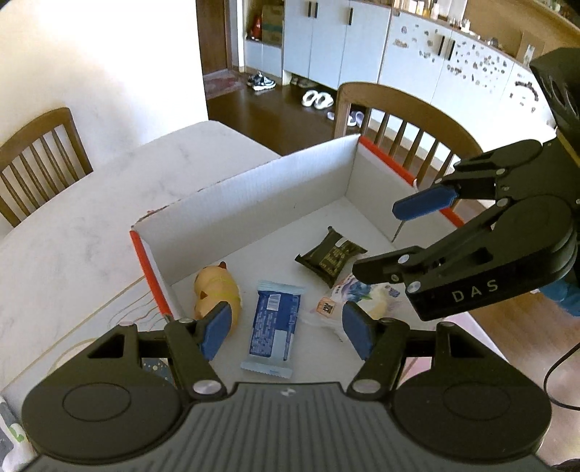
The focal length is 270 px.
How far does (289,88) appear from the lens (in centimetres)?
230.9

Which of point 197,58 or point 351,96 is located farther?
point 197,58

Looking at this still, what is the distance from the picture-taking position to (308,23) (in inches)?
64.65

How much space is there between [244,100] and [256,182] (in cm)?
224.4

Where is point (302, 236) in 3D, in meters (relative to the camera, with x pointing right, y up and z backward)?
(0.019, 0.007, -0.346)

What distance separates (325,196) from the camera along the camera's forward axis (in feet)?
1.176

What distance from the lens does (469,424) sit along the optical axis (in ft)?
0.126

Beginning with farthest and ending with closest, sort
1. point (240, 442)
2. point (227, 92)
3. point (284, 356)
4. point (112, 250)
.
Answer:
point (227, 92)
point (112, 250)
point (284, 356)
point (240, 442)

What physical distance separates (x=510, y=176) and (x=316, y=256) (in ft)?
0.706

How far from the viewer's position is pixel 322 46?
1.718 metres

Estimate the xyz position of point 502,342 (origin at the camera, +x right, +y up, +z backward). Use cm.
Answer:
(104.8, -49.3, -95.3)

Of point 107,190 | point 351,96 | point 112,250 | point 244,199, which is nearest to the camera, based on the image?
point 244,199

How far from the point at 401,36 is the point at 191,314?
186.3 cm

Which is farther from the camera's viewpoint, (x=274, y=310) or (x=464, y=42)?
(x=464, y=42)

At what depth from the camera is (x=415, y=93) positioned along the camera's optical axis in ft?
4.718

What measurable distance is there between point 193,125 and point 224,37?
8.835ft

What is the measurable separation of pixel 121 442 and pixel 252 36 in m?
2.986

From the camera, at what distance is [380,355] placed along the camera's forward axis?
73 mm

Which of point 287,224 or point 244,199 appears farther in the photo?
point 287,224

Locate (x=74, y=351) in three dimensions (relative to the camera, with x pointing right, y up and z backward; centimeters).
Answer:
(-26.0, -13.3, -23.2)

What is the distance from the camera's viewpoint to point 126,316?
26.9 centimetres

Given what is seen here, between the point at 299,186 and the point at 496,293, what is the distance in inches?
9.92

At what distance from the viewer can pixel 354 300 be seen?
24.7 cm
